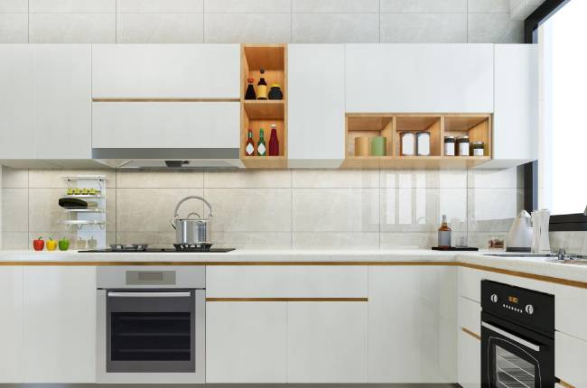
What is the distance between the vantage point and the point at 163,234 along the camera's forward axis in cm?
337

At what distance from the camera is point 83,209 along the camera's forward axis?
10.8ft

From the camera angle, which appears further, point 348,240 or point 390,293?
point 348,240

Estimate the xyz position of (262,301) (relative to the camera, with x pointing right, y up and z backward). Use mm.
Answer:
(-180, -623, -2730)

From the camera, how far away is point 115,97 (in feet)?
9.84

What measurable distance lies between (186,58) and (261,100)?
0.54m

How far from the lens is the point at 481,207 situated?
3387 millimetres

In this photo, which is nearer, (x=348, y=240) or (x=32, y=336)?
(x=32, y=336)

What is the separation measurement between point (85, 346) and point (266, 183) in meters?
1.54

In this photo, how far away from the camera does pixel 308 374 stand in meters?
2.72

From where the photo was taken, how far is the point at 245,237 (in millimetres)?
3365

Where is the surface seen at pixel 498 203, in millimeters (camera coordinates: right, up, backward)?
(1462, -68, -3379)

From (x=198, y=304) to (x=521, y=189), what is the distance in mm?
2364

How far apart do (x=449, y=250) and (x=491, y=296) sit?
881 millimetres

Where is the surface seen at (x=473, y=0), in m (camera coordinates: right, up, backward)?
(1.31, 1.41, -3.43)

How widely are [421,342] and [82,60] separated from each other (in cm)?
271

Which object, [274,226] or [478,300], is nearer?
[478,300]

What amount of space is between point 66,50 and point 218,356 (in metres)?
2.14

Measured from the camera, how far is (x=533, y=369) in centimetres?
185

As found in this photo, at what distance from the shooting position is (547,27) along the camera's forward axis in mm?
3176

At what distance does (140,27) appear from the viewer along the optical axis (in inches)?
135
